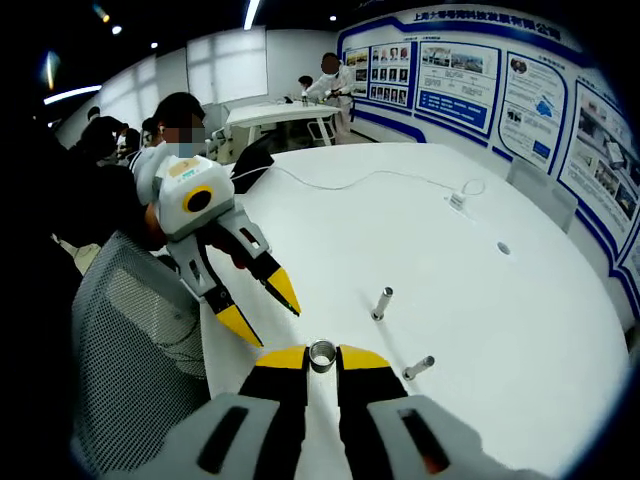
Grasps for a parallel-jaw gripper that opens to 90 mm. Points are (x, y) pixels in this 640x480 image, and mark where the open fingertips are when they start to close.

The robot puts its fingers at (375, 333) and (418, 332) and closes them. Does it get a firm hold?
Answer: No

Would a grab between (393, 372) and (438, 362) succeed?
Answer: Yes

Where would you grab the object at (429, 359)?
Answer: [[412, 392], [421, 346]]

